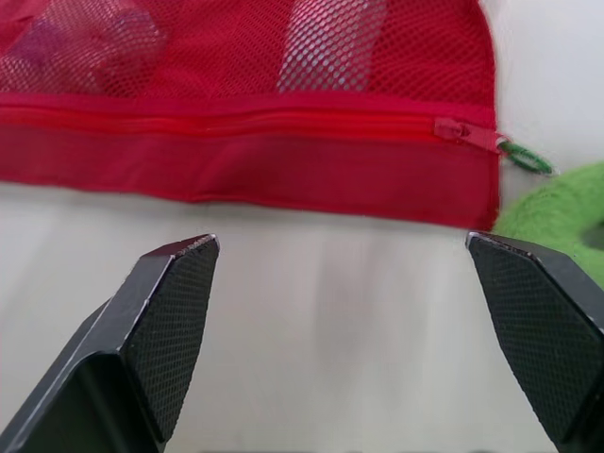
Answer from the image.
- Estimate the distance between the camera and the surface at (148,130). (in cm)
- Approximately 18.6 centimetres.
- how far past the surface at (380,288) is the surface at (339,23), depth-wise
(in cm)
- Approximately 4.2 centimetres.
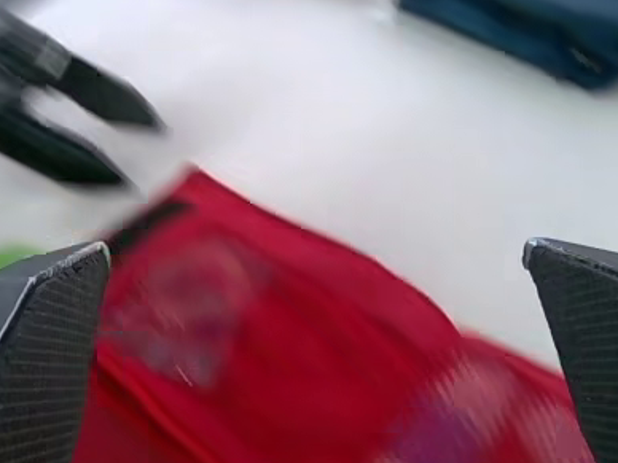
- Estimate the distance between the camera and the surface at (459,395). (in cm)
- Approximately 27.0 centimetres.
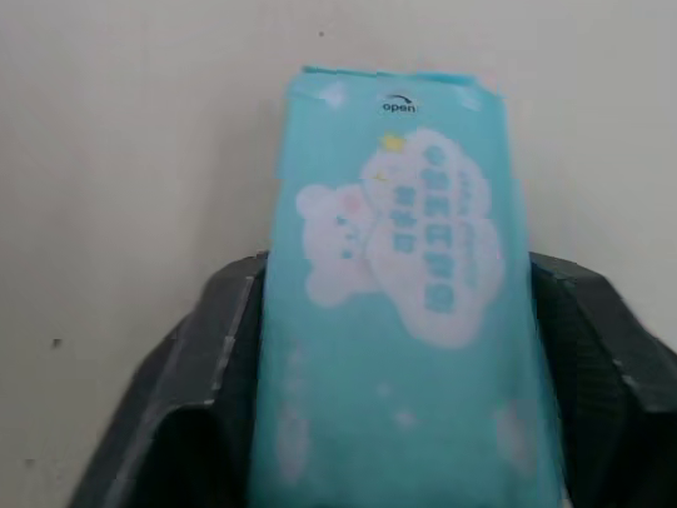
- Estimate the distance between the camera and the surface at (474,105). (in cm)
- Approximately 9.6 centimetres.
